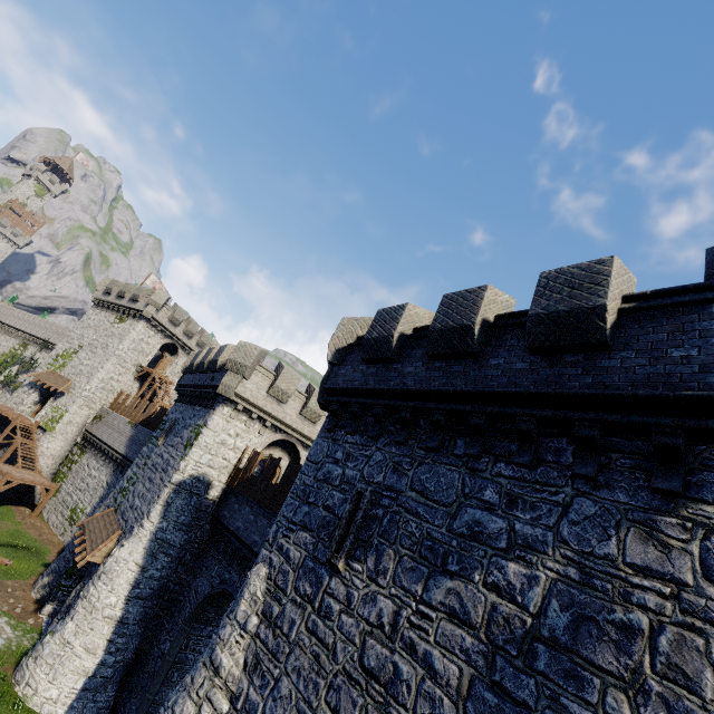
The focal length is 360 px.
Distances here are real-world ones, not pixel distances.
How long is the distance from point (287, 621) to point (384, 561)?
9.52ft

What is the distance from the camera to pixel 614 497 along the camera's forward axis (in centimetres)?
530

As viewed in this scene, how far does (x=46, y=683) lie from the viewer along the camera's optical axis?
46.7 ft

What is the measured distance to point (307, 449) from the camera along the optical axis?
75.1ft

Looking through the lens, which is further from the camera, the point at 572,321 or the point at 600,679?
the point at 572,321

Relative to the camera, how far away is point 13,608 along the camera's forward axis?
1889 centimetres

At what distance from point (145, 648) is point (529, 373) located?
70.1 ft

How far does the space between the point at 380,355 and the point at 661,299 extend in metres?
6.17

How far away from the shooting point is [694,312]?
553cm

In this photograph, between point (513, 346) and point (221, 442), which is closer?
point (513, 346)

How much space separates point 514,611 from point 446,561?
1.33 m

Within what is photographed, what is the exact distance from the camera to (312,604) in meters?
7.86

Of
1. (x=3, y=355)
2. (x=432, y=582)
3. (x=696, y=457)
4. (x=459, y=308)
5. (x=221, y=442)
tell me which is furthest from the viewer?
(x=3, y=355)

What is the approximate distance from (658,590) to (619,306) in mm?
4383

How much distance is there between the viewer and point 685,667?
3973 millimetres

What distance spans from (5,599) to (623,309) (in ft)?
99.4

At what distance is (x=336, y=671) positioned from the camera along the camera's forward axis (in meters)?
6.64

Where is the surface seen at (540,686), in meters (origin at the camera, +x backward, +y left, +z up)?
(-4.67, -2.40, -4.31)

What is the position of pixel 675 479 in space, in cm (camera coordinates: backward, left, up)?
(-482, -430, -165)

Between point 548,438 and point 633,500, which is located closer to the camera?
point 633,500

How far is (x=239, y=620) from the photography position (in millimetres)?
8844

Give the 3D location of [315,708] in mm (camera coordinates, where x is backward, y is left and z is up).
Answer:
(-6504, 762, -6412)

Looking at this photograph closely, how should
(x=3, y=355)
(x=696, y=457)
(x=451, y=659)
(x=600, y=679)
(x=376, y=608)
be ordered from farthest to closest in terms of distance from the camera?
1. (x=3, y=355)
2. (x=376, y=608)
3. (x=451, y=659)
4. (x=696, y=457)
5. (x=600, y=679)
